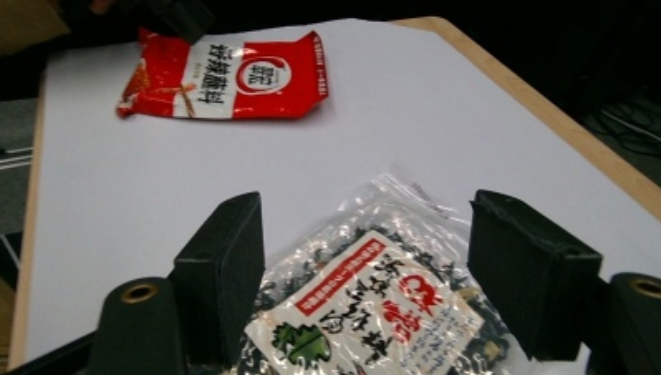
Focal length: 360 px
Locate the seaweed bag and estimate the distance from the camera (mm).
<375, 316>, 227 millimetres
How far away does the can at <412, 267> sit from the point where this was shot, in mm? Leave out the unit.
can't see any can
